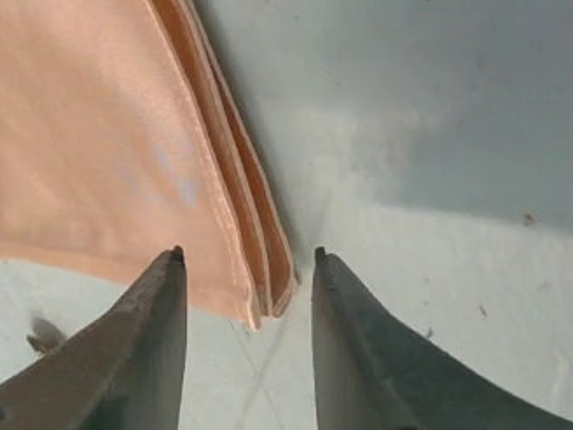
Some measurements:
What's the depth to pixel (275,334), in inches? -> 8.6
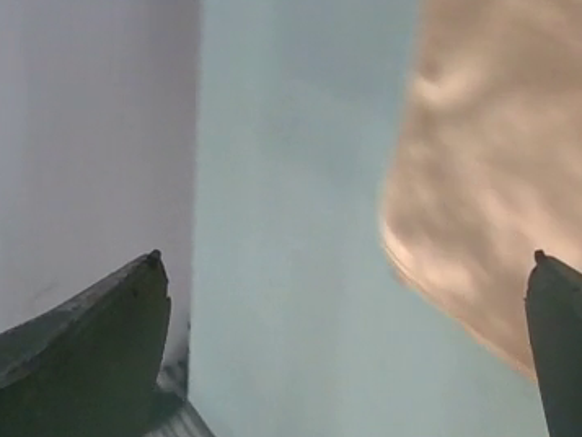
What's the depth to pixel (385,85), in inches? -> 15.1
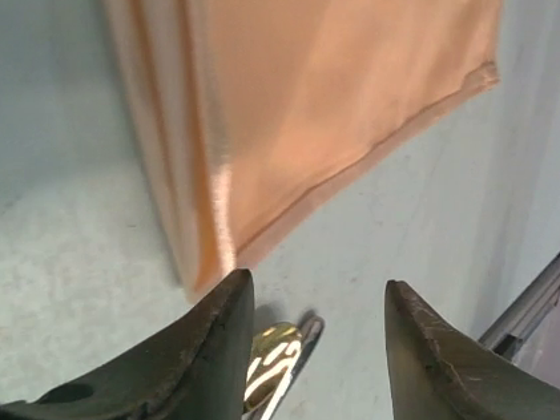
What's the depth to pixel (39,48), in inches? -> 5.5
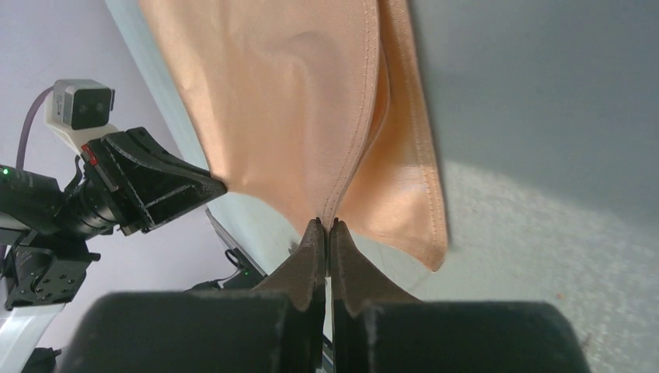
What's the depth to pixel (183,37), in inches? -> 10.1
